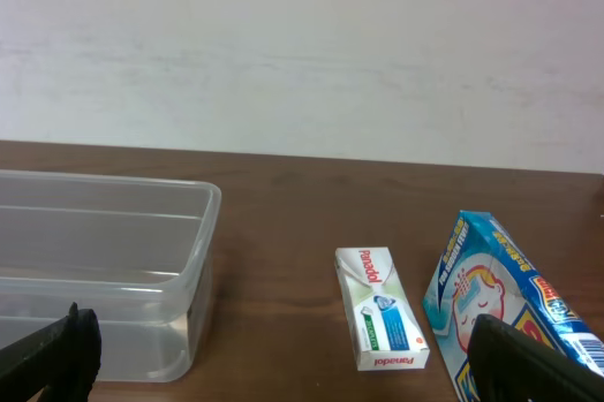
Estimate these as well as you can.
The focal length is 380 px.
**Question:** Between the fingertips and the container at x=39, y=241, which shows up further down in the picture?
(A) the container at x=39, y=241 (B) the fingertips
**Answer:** B

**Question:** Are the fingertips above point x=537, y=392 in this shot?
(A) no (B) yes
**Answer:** B

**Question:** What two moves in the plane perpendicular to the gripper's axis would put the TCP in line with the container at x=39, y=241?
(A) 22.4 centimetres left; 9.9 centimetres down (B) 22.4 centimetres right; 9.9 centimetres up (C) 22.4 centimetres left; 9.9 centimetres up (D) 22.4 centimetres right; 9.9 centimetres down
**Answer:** A

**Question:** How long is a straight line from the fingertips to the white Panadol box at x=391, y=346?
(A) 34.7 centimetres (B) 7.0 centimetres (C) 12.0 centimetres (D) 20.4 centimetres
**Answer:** D

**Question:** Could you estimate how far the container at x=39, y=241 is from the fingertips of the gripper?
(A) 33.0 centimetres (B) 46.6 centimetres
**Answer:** A

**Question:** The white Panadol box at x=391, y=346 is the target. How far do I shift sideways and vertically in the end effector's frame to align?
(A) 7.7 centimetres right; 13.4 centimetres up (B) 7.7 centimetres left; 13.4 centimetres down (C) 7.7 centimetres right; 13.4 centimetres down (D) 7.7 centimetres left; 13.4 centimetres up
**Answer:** C

